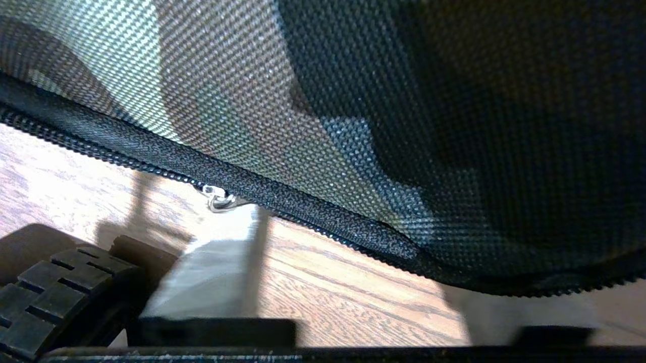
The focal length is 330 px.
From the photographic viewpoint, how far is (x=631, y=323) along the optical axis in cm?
23.1

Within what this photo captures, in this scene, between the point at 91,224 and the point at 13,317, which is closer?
the point at 13,317

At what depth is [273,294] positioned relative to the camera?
0.305 metres

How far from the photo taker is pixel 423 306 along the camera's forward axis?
271mm

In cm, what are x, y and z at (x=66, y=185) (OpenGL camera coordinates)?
(-24.4, -0.3, -30.2)

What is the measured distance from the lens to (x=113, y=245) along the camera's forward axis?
0.325 metres

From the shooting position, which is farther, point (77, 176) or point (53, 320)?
point (77, 176)

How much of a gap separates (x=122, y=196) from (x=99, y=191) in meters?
0.024

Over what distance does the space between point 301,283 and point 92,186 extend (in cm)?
21.4

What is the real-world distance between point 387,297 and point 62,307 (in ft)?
0.822

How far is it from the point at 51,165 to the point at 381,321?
0.336m

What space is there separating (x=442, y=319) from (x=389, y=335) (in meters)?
0.052

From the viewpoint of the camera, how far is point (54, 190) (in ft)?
1.013

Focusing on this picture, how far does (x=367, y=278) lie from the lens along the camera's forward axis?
0.890ft

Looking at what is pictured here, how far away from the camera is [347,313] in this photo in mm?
295

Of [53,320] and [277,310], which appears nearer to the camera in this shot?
[53,320]

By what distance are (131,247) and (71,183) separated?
0.081 m

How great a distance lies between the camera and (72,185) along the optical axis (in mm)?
300

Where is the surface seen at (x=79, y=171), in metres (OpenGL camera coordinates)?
(-0.222, 0.010, -0.290)

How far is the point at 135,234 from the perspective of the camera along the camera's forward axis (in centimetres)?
31.1

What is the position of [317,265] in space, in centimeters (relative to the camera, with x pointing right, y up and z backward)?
(-0.5, -7.2, -27.7)
